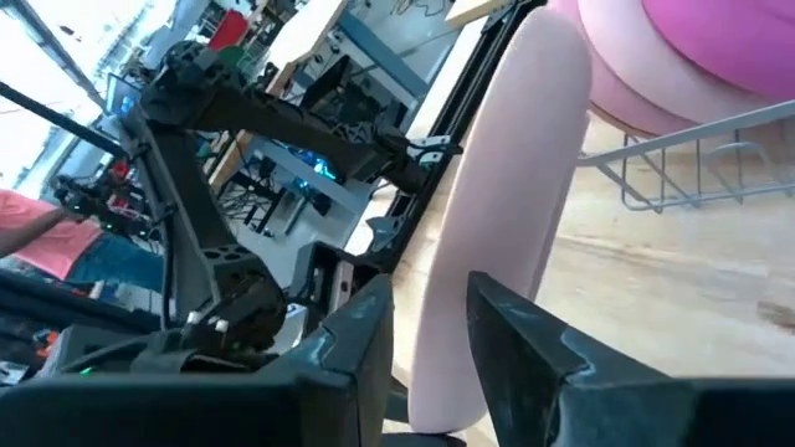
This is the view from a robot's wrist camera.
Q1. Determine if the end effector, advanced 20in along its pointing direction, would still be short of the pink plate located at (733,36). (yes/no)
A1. no

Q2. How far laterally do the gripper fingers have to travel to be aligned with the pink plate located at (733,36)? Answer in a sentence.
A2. Seen from the wrist camera, the pink plate located at (733,36) is offset from the fingertips by 8.2in right.

